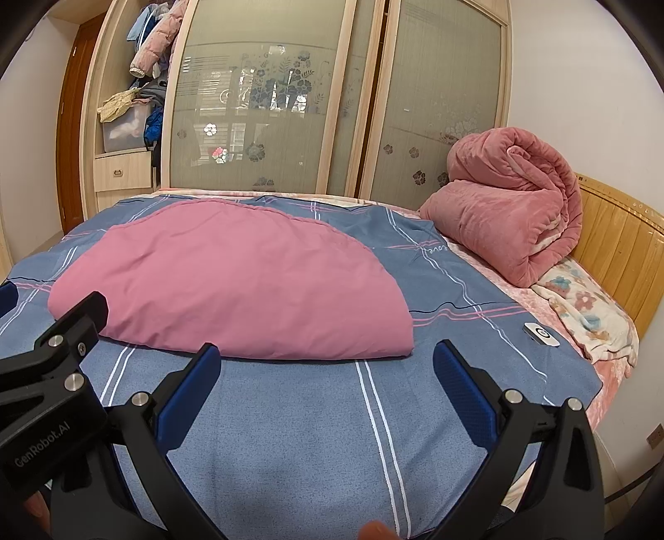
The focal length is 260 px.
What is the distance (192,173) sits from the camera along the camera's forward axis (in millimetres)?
1047

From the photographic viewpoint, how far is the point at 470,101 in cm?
105.0

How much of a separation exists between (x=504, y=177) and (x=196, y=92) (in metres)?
1.330

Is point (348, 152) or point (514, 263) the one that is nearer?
point (514, 263)

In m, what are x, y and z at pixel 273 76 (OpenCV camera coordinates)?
(-0.247, -0.878, 0.895)

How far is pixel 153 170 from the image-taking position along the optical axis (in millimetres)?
1033

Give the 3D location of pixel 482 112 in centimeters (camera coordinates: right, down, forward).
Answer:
(90.1, -92.9, 108.9)

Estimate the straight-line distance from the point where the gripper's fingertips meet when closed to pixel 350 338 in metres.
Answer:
0.194

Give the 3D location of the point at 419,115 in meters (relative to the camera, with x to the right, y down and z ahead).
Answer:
(0.470, -0.800, 1.081)

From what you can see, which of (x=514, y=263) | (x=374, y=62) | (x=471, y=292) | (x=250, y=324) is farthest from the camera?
(x=374, y=62)

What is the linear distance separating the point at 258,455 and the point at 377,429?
127mm

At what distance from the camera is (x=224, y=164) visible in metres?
1.061

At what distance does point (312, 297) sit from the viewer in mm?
330

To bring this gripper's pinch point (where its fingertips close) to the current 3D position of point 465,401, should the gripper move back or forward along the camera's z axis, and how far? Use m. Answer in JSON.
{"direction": "back", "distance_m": 0.052}

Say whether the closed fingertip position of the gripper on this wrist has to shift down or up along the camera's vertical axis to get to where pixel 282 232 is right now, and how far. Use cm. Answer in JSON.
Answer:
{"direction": "up", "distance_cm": 10.2}

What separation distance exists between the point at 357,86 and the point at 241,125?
22.74 inches

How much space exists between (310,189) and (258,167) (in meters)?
0.275

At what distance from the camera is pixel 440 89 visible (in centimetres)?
100.9

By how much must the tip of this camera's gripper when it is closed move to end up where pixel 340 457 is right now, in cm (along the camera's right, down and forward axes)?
(1.0, 14.6, 7.3)

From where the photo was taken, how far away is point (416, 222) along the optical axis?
96.4 cm

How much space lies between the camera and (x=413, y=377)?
1.015ft

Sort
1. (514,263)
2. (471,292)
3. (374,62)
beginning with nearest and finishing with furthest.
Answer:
(471,292) < (514,263) < (374,62)

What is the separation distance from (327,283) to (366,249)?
0.679ft

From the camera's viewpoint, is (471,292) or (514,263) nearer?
(471,292)

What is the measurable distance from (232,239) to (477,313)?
0.486 meters

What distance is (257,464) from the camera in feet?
0.600

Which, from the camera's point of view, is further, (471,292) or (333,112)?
(333,112)
